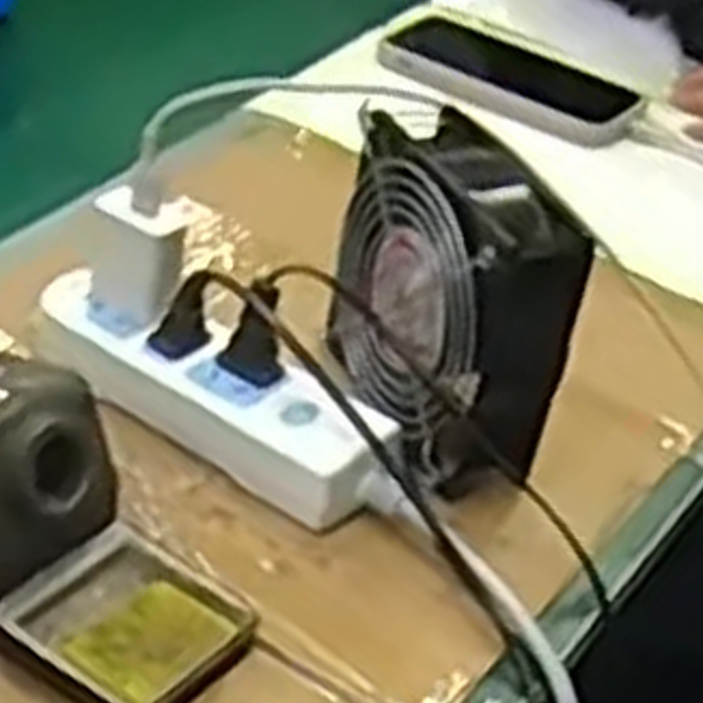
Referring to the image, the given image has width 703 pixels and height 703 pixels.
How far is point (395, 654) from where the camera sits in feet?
2.01

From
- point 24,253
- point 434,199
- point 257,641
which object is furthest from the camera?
point 24,253

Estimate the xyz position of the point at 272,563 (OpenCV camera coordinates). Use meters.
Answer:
(-0.030, 0.082, 0.640)

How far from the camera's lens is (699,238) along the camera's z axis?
88.9 centimetres

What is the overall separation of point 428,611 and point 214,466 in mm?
108

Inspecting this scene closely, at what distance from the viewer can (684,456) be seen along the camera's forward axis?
73.8 centimetres

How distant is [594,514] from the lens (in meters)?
0.70

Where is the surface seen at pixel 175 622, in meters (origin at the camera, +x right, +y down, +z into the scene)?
(-0.061, 0.094, 0.578)

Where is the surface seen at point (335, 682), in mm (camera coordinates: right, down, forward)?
(-6, 118, 595)

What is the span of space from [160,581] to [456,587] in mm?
117

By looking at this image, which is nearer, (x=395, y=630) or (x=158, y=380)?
(x=395, y=630)

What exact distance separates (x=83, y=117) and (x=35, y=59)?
0.06 m

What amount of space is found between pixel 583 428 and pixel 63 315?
0.23 m

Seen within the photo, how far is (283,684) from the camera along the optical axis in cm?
58.7

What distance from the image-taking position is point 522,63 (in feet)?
3.43

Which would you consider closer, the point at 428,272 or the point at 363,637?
the point at 363,637

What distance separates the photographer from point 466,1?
1.11 meters

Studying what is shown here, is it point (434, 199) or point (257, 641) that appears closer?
point (257, 641)

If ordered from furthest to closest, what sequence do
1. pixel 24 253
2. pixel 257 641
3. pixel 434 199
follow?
1. pixel 24 253
2. pixel 434 199
3. pixel 257 641

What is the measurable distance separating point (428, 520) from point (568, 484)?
0.08 meters

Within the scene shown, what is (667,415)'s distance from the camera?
2.484 ft

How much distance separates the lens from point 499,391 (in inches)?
26.04

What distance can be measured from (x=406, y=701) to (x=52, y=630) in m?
0.13
